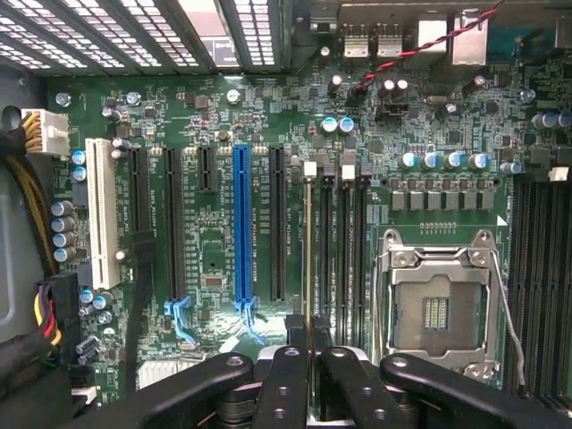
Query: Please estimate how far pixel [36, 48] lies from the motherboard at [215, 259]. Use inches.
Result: About 5.5in apart.
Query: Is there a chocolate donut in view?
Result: no
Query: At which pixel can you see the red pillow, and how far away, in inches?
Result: I can't spot any red pillow.
